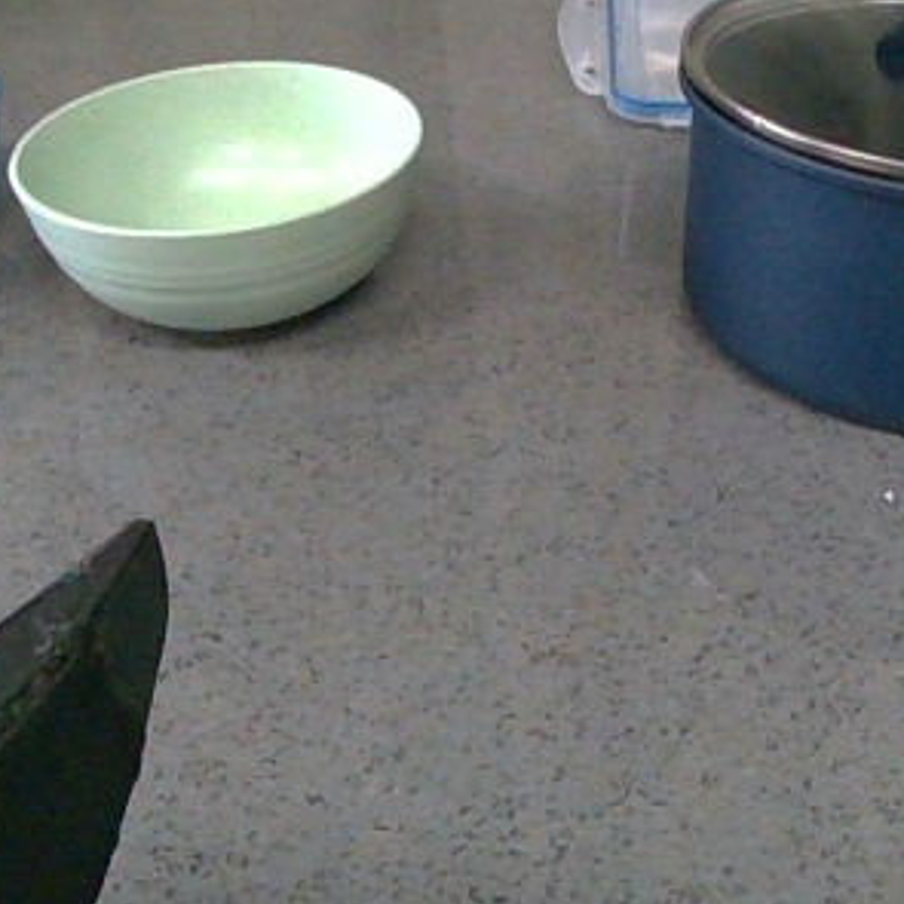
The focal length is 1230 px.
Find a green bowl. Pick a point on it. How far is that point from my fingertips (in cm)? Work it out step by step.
Where the fingertips would meet: at (642, 555), depth: about 10.0 cm
Green bowl: at (228, 191), depth: about 47.2 cm
Ahead = object depth - fingertip depth = 47.2 - 10.0 = 37.2 cm
Right of the fingertips: about -13.1 cm
Down from the fingertips: about -5.7 cm
Straight-line distance = sqrt(ahead^2 + right^2 + down^2) = sqrt(37.2^2 + (-13.1)^2 + (-5.7)^2) = 39.8 cm
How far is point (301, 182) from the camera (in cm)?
47.4
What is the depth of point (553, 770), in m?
0.265
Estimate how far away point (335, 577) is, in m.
0.316
